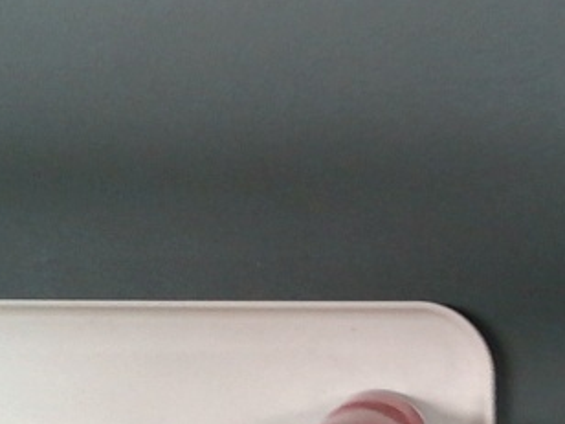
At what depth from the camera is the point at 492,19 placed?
0.347 metres

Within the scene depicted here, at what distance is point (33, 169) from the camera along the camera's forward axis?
1.331ft

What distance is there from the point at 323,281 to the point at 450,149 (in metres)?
0.091

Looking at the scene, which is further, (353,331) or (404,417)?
(353,331)

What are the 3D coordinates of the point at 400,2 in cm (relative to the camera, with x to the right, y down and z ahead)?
(6.1, -10.7, 36.1)

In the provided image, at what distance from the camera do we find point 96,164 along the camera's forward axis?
396mm

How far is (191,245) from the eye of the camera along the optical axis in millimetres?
376

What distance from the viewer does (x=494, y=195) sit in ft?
1.108

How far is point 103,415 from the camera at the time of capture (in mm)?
381

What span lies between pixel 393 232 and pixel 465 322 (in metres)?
0.056

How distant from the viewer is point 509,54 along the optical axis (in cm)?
34.3

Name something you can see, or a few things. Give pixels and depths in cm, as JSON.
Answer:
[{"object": "tray", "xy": [43, 408], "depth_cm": 39.1}]

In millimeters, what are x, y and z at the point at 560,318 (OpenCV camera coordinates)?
(133, 51, 324)

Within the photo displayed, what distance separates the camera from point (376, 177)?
13.94 inches

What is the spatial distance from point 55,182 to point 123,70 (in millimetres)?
71

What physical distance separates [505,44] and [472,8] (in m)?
0.025

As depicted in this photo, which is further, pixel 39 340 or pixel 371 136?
pixel 39 340

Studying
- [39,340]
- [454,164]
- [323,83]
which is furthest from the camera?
[39,340]
